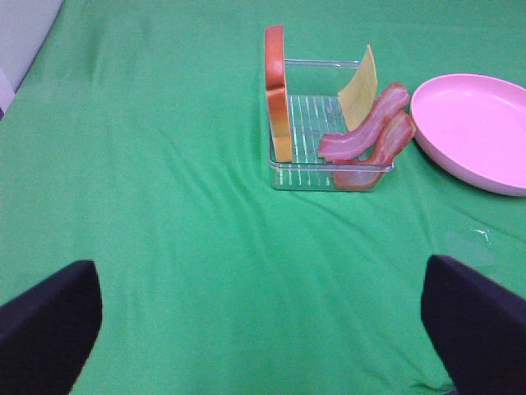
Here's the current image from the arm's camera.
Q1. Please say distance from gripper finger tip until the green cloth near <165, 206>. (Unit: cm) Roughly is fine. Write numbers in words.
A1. thirty-three centimetres

